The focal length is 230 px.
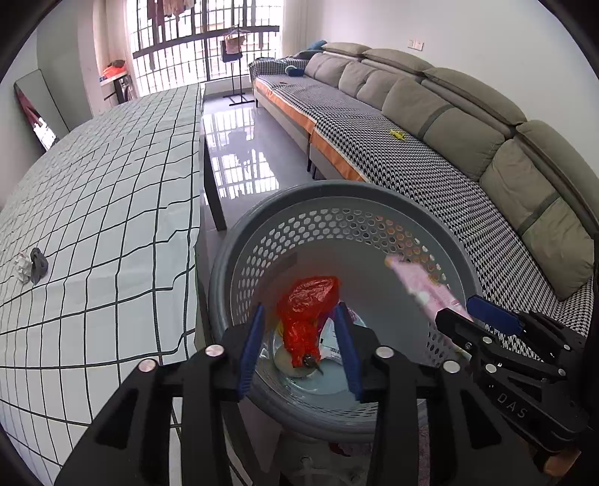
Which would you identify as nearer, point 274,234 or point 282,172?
point 274,234

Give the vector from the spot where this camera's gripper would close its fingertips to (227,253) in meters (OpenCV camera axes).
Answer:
(-0.062, -0.032, 0.058)

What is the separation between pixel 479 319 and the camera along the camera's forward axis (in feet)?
0.472

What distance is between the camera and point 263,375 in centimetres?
15.7

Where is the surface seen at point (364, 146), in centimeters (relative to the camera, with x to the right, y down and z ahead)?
(26.5, -42.9, 85.7)

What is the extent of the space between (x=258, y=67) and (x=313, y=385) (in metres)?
2.769

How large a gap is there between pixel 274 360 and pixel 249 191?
47.29 inches

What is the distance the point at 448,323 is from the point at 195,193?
0.243 metres

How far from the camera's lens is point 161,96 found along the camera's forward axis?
0.525 meters

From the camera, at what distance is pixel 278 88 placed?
4.995 ft

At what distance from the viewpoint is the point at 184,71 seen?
237.7 centimetres

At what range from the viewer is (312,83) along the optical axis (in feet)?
5.700

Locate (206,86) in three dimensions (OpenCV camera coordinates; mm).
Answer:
(-1409, -2458, 2593)

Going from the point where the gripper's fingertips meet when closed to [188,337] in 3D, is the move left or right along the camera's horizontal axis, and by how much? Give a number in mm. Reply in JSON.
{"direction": "left", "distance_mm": 58}

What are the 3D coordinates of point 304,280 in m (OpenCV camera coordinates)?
(0.007, 0.047, 0.347)

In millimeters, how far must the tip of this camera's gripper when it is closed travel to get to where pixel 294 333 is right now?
217

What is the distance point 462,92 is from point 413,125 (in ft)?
1.353

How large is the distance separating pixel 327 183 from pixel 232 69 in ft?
12.095

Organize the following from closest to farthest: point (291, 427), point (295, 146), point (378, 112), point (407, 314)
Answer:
point (291, 427)
point (407, 314)
point (378, 112)
point (295, 146)

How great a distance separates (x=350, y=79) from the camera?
1483 millimetres

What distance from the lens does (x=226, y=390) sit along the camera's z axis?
0.205 ft

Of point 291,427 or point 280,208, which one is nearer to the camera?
point 291,427

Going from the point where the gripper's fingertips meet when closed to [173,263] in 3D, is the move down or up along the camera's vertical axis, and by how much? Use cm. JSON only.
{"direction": "up", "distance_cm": 2.4}

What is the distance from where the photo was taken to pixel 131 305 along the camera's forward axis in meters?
0.130

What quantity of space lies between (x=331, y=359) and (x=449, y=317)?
0.852 feet

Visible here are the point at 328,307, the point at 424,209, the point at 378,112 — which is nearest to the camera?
the point at 424,209
